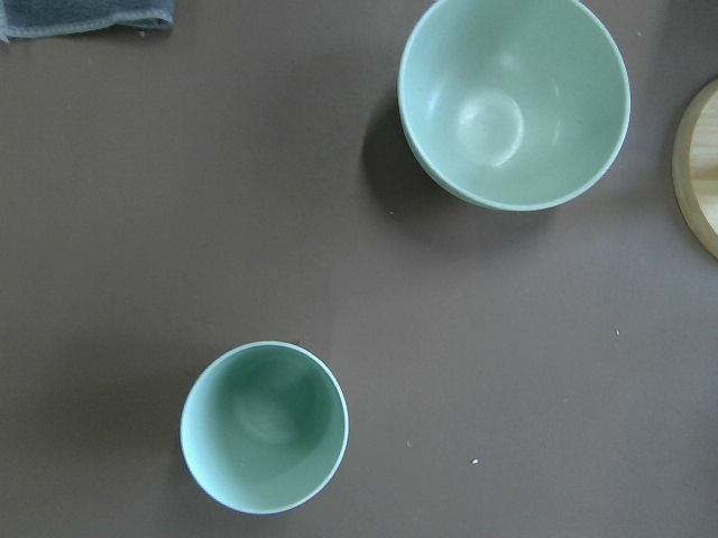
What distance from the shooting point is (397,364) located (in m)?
0.329

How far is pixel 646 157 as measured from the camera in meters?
0.355

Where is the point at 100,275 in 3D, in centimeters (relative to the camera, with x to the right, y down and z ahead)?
(-15.9, 0.5, 31.7)

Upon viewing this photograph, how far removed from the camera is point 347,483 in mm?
319

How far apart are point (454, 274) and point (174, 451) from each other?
0.205 meters

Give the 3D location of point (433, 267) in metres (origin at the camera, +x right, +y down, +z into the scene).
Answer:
(0.047, 0.000, 0.336)

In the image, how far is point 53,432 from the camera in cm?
30.7

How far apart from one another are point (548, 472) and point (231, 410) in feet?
0.667

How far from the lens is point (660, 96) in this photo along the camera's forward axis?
36.0cm

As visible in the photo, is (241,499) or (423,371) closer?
(241,499)

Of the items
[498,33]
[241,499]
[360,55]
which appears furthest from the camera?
[360,55]

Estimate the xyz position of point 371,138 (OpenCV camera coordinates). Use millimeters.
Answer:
(8, -84, 339)

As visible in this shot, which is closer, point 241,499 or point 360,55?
point 241,499

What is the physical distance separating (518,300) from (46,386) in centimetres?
29.6

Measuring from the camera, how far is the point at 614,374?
340 millimetres

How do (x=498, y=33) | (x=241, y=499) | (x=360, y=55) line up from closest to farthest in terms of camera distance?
1. (x=241, y=499)
2. (x=498, y=33)
3. (x=360, y=55)

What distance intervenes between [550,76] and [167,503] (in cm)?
34.9

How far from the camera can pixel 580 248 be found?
345 mm

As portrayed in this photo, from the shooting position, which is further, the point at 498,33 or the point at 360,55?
the point at 360,55

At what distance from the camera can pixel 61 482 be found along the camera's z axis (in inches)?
11.99

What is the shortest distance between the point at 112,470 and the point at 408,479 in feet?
0.585

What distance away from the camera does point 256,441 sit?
314mm

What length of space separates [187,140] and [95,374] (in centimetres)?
15.4
